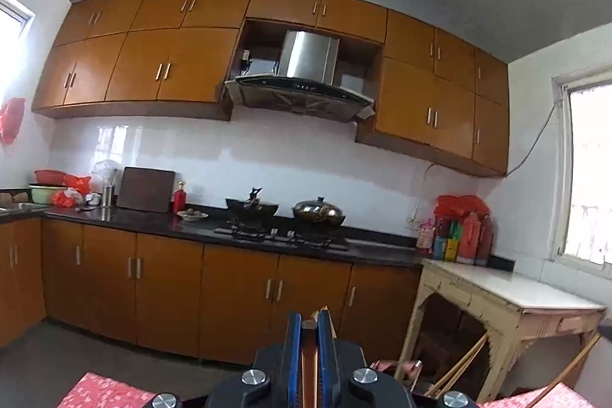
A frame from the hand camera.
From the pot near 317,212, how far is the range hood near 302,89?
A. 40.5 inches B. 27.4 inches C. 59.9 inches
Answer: B.
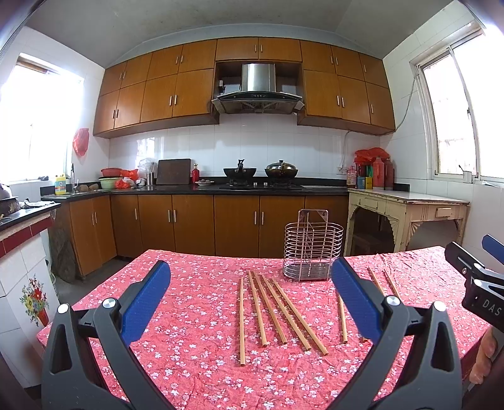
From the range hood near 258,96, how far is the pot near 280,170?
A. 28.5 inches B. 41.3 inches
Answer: A.
